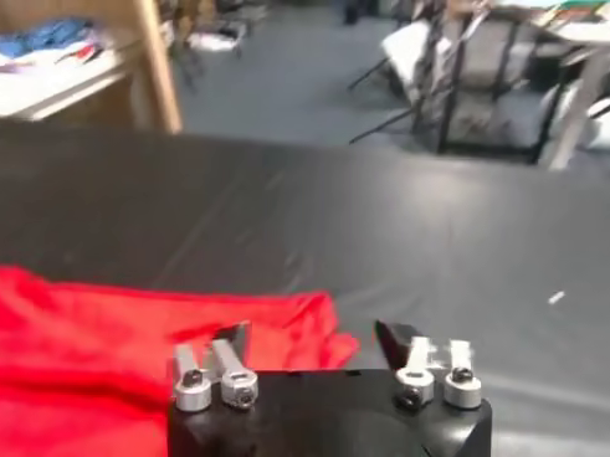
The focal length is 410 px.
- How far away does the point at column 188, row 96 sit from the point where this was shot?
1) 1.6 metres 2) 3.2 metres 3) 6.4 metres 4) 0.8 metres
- 2)
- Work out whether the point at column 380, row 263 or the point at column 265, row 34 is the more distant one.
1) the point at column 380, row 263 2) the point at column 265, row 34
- 2)
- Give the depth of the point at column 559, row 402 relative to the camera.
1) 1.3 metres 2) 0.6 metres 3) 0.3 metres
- 3)
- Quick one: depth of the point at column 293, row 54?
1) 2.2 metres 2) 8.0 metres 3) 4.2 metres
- 3)
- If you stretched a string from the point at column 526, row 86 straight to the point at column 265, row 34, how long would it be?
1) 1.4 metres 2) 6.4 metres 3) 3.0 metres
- 3)
